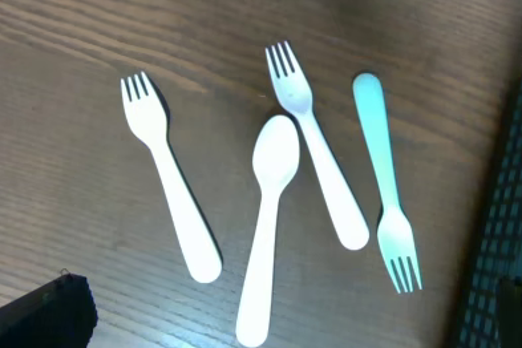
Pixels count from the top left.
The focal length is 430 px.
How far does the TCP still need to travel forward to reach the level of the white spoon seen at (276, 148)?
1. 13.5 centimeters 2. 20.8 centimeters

2. 20.8 centimeters

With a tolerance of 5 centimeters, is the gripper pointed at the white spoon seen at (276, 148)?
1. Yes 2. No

2. No

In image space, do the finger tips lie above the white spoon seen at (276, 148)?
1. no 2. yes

1. no

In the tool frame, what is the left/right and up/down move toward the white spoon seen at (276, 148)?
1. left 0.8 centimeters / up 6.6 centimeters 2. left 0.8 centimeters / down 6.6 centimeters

2. left 0.8 centimeters / down 6.6 centimeters

